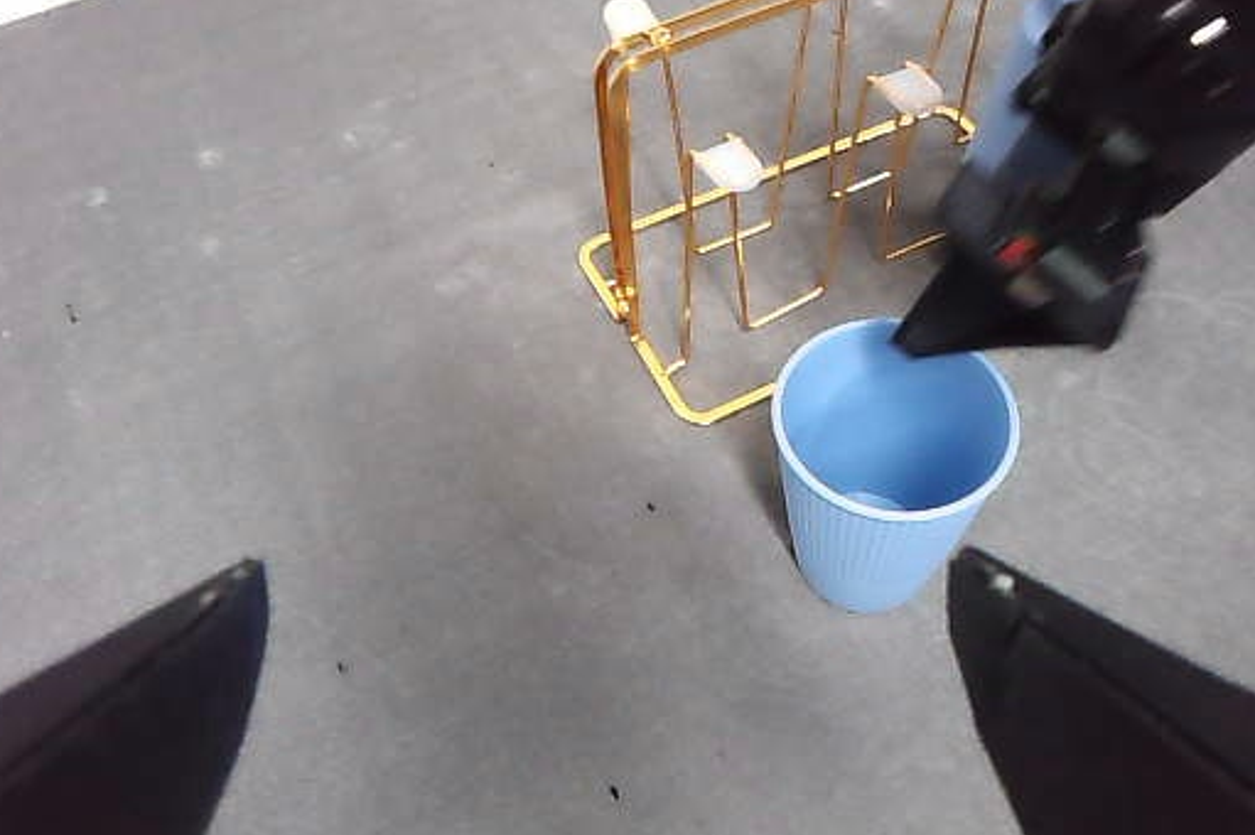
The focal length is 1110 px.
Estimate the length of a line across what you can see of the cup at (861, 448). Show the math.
Physical size ≈ 8.0 cm
Opposite edges: (777, 388), (969, 524)
Size in pixels = √((969 − 777)² + (524 − 388)²) = 235 px
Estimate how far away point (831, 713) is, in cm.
43.6
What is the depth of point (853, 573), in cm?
42.0
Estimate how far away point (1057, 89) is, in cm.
35.3
